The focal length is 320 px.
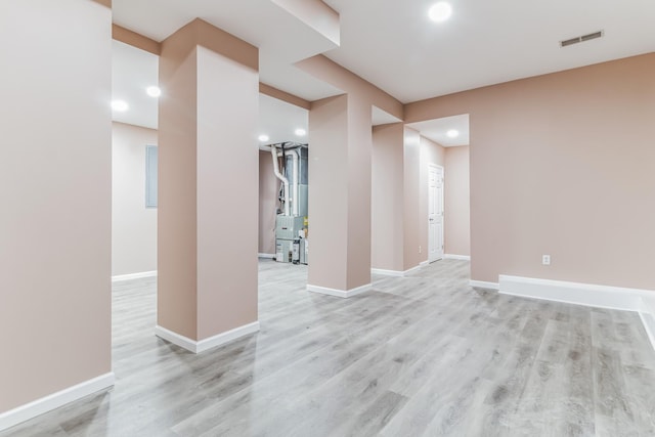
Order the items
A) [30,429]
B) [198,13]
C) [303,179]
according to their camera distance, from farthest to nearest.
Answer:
[303,179]
[198,13]
[30,429]

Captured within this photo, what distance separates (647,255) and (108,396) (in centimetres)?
543

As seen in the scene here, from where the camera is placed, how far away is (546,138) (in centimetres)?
433

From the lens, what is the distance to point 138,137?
560cm

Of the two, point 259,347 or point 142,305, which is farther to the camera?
point 142,305

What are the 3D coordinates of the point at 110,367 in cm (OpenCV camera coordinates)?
(-140, 96, 206)

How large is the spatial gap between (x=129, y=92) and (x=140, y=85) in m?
0.34

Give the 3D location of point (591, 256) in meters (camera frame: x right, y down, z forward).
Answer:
(3.33, 0.48, 4.05)

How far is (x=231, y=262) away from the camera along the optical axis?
2.83m

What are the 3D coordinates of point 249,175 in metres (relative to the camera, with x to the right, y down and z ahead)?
(-0.73, -0.40, 2.97)

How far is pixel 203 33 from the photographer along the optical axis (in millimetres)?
2602

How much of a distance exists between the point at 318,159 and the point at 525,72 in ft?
9.75

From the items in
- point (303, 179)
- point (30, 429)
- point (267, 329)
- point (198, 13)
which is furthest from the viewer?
point (303, 179)

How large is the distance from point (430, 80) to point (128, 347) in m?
4.73

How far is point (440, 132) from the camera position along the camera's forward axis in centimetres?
622

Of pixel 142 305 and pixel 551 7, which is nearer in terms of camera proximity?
pixel 551 7

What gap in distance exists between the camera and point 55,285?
184 cm

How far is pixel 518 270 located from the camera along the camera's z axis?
4.53 m

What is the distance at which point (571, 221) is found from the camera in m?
4.17

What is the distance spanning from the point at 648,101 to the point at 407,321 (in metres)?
3.82

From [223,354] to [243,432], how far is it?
98cm

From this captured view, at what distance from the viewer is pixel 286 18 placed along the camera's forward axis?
2.59 m
